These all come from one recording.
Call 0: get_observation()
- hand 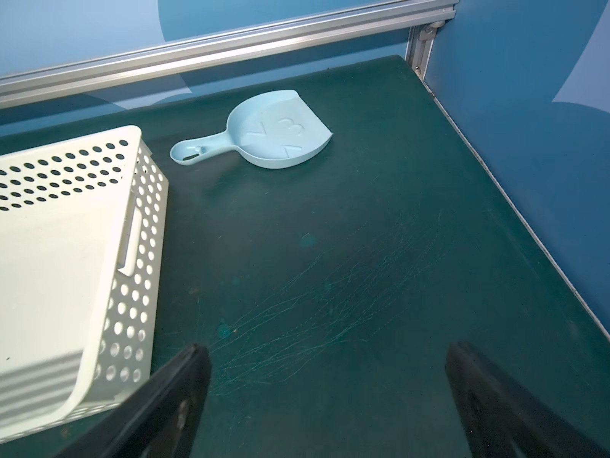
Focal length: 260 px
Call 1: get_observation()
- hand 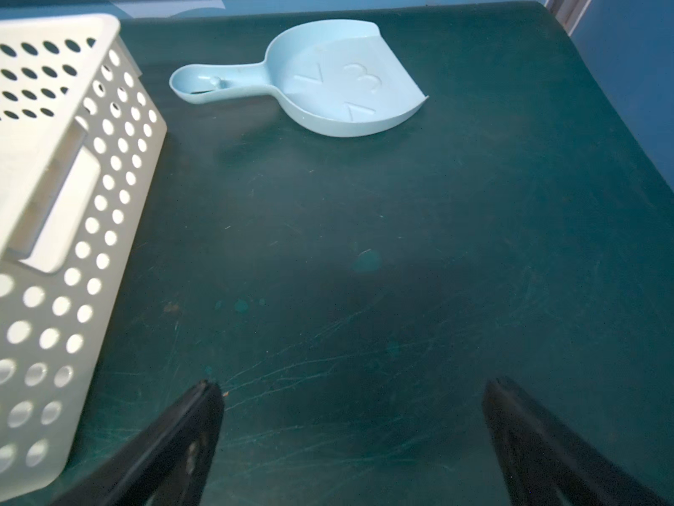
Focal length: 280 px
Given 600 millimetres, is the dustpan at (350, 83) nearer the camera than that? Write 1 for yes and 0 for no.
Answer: 1
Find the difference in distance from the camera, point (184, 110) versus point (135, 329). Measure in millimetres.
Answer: 83 millimetres
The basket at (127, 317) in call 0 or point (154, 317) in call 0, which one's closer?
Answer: The basket at (127, 317) in call 0
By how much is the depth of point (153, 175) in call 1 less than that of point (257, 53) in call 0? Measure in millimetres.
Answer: 168 millimetres
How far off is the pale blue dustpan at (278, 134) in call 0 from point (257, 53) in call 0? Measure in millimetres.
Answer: 136 millimetres
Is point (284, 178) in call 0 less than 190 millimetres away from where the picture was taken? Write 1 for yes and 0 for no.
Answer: 0
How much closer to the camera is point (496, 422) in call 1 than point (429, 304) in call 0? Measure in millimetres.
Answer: 170 millimetres
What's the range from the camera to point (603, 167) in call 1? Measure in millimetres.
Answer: 231 millimetres
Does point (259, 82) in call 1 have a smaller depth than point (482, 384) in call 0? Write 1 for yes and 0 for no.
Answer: 0
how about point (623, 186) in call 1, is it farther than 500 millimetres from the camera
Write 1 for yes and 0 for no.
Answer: 0
